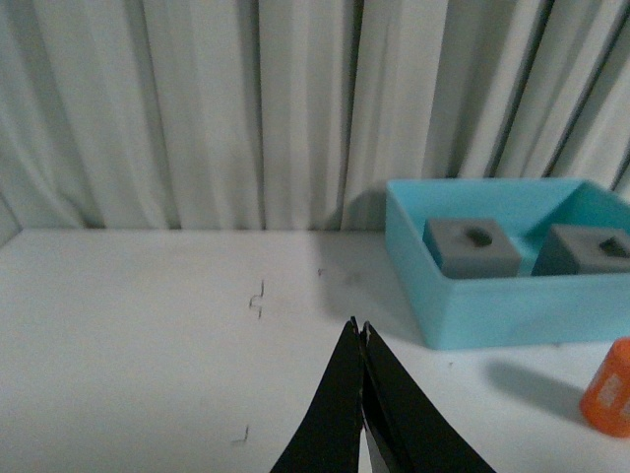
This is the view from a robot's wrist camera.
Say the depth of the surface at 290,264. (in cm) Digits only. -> 56.0
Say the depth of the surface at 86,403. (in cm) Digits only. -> 37.1
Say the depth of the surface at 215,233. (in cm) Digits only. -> 62.8
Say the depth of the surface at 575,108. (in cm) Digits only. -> 54.3
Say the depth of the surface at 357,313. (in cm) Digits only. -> 47.9
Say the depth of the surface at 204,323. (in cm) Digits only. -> 46.1
